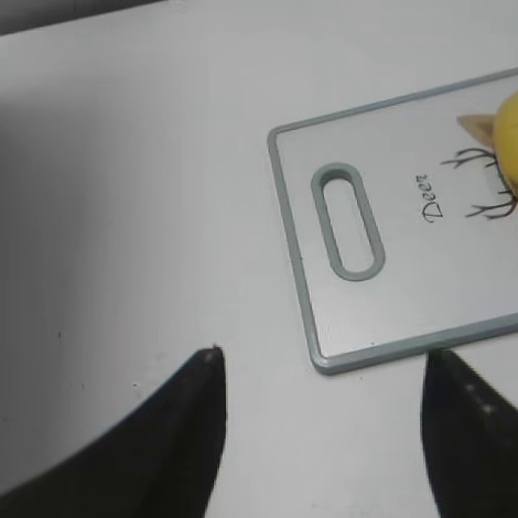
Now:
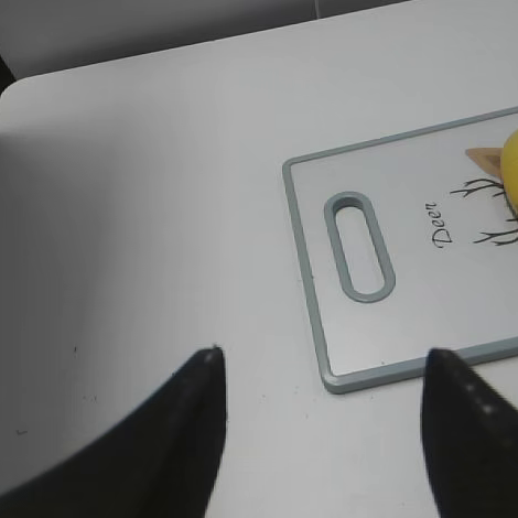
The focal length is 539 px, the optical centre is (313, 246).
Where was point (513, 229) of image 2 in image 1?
[504, 202]
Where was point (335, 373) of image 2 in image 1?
[325, 354]
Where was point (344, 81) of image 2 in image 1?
[330, 41]
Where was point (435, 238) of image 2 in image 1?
[426, 212]
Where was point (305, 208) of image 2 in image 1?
[292, 181]
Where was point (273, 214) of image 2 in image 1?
[259, 187]
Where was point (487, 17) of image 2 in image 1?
out of view
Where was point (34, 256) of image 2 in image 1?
[11, 234]
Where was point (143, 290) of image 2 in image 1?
[126, 270]
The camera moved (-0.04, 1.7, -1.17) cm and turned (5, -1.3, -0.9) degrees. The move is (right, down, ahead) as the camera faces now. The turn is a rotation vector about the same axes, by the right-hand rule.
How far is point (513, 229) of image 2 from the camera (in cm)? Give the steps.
Same point in image 1: (504, 202)
Lens distortion: small
With the camera's turn undone = (504, 202) rotated by (-5, 1.3, 0.9) degrees = (518, 252)
Shift in y = 252 - 229 = 23 px
Pixels from centre = 252 - 246 = 6 px
Depth = (focal length * move down - pixels from centre * move ahead) / shift = (539 * 1.7 - 6 * (-1.17)) / 23 = (916.3 - (-7.02)) / 23 = 923.32 / 23 = 40.1 cm
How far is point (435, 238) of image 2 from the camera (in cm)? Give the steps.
Same point in image 1: (426, 212)
Lens distortion: small
With the camera's turn undone = (426, 212) rotated by (-5, 1.3, 0.9) degrees = (439, 261)
Shift in y = 261 - 238 = 23 px
Pixels from centre = 261 - 246 = 15 px
Depth = (focal length * move down - pixels from centre * move ahead) / shift = (539 * 1.7 - 15 * (-1.17)) / 23 = (916.3 - (-17.55)) / 23 = 933.85 / 23 = 40.6 cm
